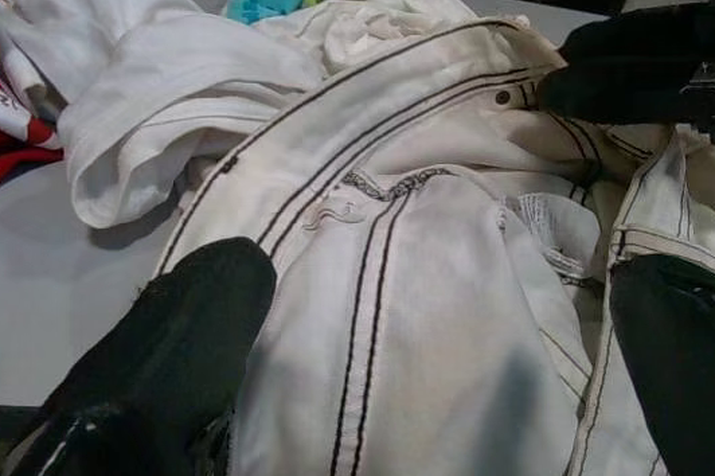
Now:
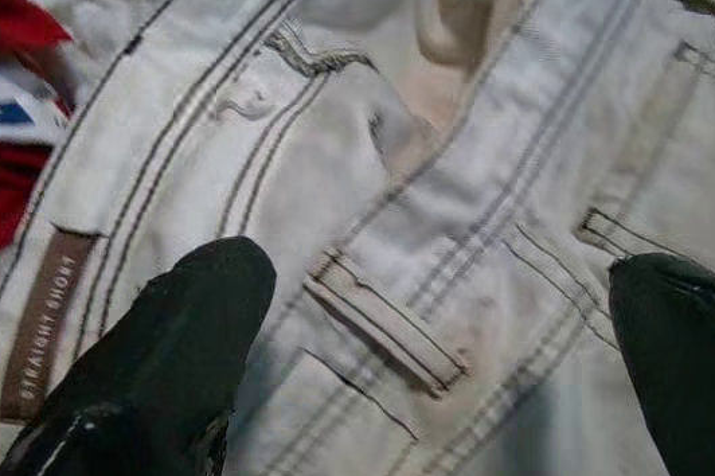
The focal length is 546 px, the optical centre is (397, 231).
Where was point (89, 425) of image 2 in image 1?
on the gripper
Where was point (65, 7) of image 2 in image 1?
out of view
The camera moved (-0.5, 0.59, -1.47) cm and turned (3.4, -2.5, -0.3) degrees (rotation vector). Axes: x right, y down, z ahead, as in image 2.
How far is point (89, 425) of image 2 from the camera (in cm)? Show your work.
Match in image 1: it moves with the camera, so can't triangulate
Estimated depth ≈ 5.7 cm
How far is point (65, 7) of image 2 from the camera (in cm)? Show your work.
Match in image 1: out of view, so can't triangulate
Estimated depth ≈ 33.9 cm
